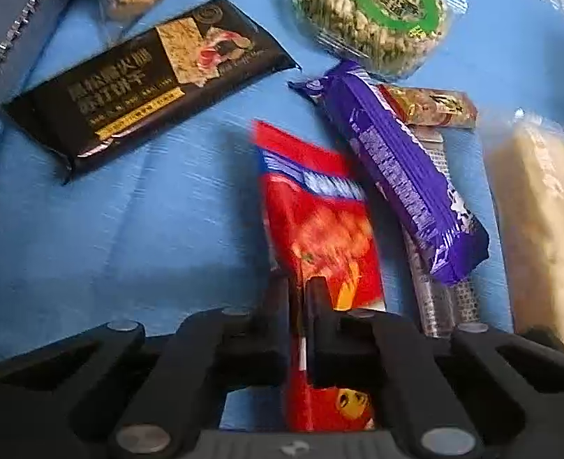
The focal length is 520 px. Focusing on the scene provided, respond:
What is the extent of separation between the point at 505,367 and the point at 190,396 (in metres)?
0.050

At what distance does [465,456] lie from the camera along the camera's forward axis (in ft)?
0.194

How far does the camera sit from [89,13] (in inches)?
8.65

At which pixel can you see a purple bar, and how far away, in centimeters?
(397,172), 20.4 centimeters

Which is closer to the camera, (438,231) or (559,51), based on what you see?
(438,231)

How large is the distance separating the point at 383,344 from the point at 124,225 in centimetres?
12.8

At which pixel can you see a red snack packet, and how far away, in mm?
(320, 228), 168 mm

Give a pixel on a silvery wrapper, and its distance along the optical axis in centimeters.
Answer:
(442, 297), 20.6 centimeters

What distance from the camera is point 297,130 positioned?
0.228 m

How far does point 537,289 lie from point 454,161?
9.6 centimetres

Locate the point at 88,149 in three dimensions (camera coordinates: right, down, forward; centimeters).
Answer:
(-7.1, -2.8, 17.9)

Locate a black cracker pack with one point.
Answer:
(146, 88)

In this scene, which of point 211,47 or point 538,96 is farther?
point 538,96

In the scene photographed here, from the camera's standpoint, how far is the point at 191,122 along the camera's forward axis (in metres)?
0.213

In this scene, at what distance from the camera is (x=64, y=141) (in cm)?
17.9

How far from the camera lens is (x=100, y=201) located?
0.625ft

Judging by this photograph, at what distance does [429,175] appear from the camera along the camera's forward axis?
204 millimetres

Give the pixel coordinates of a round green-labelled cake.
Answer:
(373,4)

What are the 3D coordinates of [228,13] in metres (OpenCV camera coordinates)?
(-0.025, -0.096, 0.218)

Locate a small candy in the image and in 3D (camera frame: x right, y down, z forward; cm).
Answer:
(432, 109), at (7.4, -5.8, 24.4)

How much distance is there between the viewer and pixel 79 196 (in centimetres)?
18.8

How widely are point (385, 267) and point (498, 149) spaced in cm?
6.9
